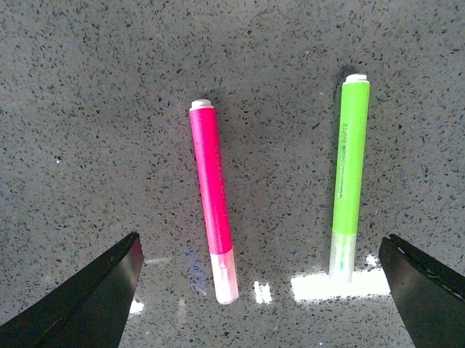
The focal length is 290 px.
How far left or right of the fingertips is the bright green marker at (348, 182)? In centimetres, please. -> Right by 6.1 centimetres.
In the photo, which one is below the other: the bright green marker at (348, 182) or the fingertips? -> The fingertips.
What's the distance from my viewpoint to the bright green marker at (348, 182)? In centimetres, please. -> About 17.4 centimetres.
